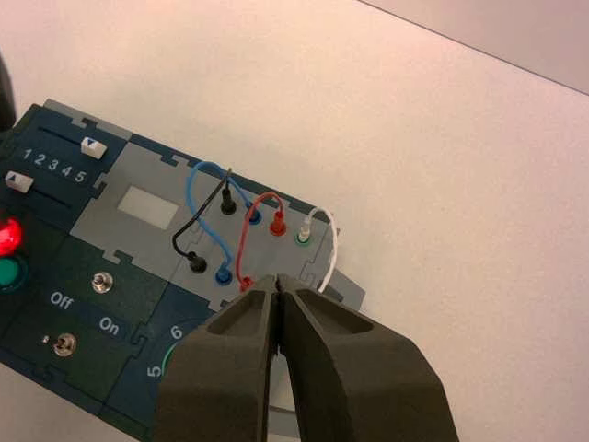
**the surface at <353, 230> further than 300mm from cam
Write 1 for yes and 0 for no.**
1

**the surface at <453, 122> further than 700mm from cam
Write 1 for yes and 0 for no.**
0

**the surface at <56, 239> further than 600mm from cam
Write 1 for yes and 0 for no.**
0

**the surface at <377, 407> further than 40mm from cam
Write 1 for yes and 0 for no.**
1

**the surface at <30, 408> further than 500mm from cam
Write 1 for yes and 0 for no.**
0

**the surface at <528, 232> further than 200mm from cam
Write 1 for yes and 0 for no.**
1

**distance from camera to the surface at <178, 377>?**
70mm

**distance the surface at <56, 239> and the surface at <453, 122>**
440mm

